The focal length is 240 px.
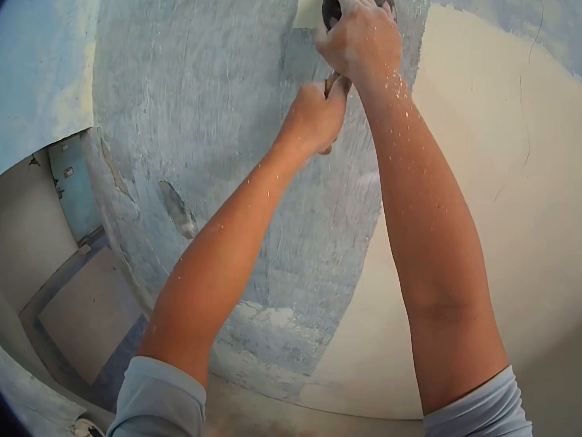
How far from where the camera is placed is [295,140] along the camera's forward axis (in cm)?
24.6

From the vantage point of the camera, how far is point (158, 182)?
0.621 m

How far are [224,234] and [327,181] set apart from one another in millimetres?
273

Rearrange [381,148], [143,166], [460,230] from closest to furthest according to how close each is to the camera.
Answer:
[460,230] → [381,148] → [143,166]

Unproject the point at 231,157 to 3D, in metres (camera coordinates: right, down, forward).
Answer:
(-0.128, -0.125, 0.491)

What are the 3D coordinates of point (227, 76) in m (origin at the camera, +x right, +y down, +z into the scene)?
(-0.130, -0.266, 0.396)

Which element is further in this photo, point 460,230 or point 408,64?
point 408,64

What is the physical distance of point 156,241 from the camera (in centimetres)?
79.1

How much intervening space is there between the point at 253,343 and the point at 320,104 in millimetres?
1014

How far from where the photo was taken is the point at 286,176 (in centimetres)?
24.7

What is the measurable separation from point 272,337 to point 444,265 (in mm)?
848

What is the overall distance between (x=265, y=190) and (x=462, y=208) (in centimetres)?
19.0

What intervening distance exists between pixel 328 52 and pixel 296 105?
7.5 centimetres

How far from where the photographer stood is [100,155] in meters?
0.677

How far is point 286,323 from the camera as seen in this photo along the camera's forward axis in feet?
2.548

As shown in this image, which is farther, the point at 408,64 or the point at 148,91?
the point at 148,91

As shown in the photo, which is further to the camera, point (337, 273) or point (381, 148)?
point (337, 273)

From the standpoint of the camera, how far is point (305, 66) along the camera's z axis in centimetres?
34.7

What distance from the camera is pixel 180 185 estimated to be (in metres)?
0.592

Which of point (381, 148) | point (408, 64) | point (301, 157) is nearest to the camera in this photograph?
point (381, 148)

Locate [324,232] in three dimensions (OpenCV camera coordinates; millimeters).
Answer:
(70, 30, 516)

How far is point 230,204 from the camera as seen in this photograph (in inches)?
9.44

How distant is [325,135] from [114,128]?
2.323 ft
